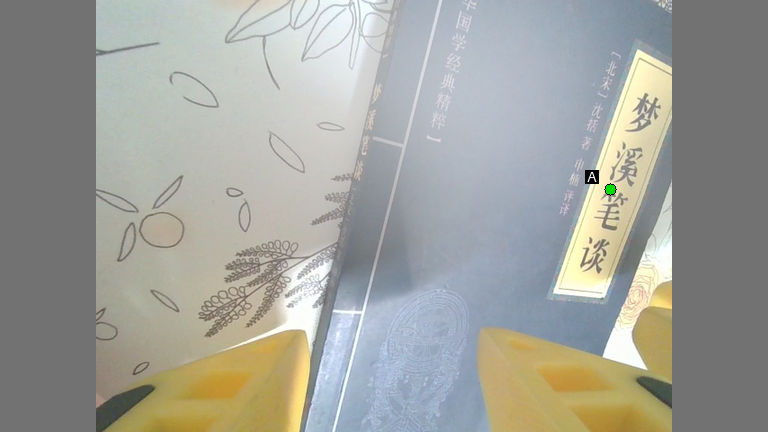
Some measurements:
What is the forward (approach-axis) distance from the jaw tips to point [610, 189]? About 5.4 centimetres, forward only.
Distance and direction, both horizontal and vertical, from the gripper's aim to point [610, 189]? 8.2 centimetres right and 2.4 centimetres up in the gripper's own frame.
